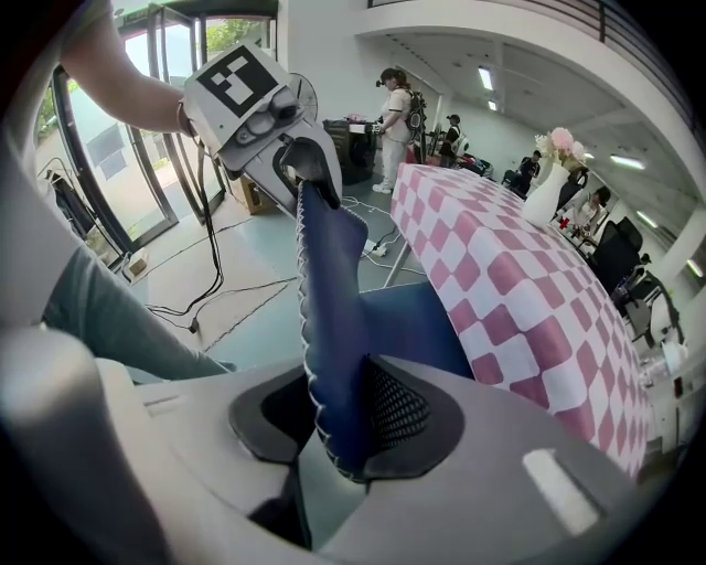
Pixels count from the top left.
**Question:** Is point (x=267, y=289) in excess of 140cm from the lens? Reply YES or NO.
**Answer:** NO.

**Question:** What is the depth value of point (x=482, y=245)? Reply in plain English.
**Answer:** 28.5cm.

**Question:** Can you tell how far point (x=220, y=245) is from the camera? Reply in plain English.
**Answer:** 127.3cm or so.

